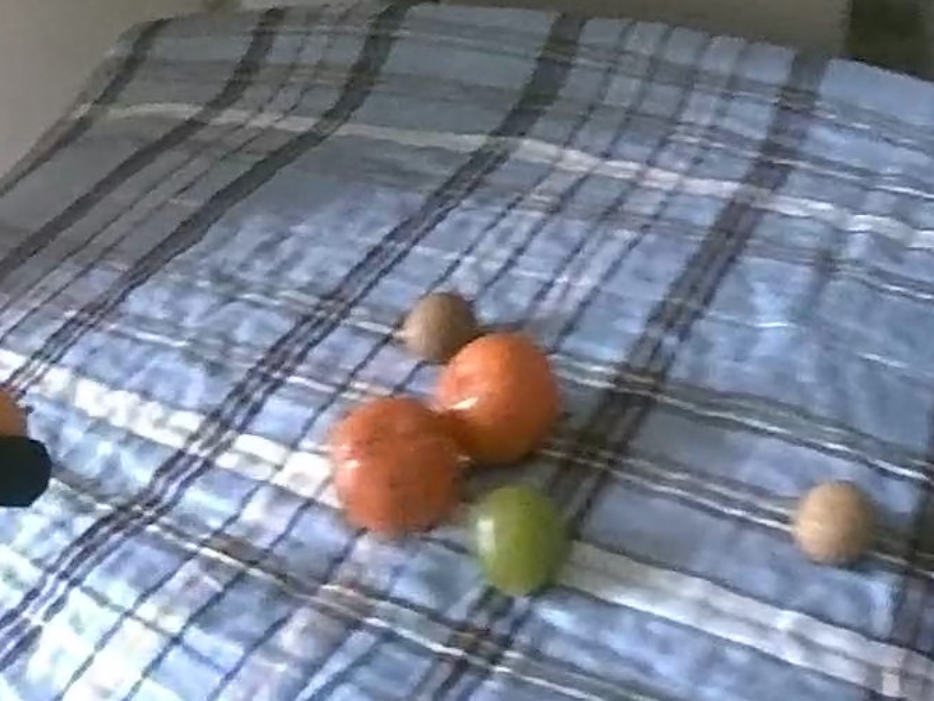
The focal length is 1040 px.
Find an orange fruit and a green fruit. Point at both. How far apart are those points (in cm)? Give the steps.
Orange fruit: at (500, 388), depth ~ 30.2 cm
Green fruit: at (515, 521), depth ~ 27.6 cm
Gap in the image plane ~ 3.9 cm
Depth gap = 30.2 - 27.6 = 2.6 cm
Distance = sqrt(gap in the image plane**2 + depth gap**2) = sqrt(3.9**2 + 2.6**2) = 4.7 cm
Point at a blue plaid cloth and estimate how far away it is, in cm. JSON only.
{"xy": [740, 245], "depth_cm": 40.4}
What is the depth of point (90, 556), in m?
0.296
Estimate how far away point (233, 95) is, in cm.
55.5
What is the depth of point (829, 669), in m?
0.258
